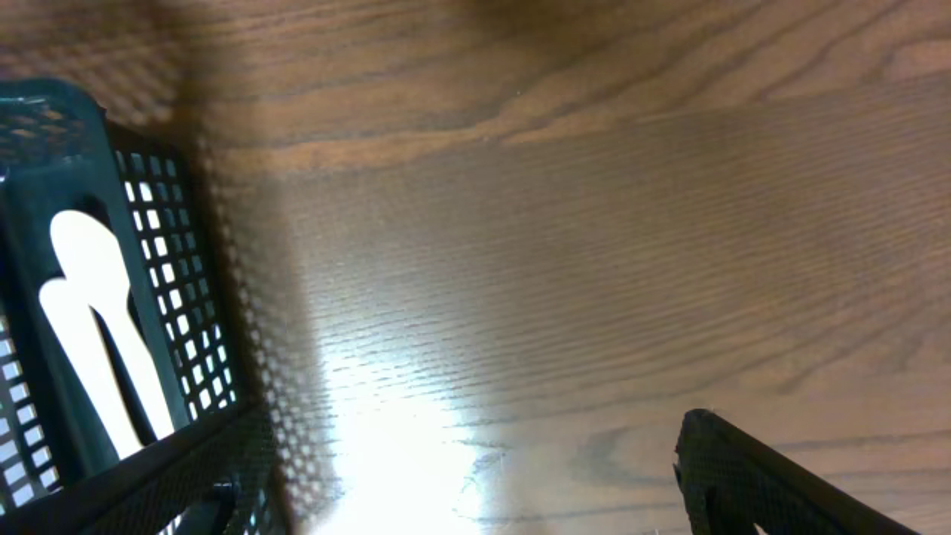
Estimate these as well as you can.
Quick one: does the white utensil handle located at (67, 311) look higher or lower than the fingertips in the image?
Higher.
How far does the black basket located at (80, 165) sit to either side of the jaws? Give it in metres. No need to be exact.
Left by 0.21 metres.
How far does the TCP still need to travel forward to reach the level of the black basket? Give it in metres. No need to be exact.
About 0.18 metres.
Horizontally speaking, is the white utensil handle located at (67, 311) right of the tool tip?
No.
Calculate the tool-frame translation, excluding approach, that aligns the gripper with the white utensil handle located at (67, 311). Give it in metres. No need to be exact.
Left by 0.22 metres, down by 0.06 metres.
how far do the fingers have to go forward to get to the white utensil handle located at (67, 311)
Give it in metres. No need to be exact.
About 0.15 metres.
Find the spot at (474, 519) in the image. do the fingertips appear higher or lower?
Higher.
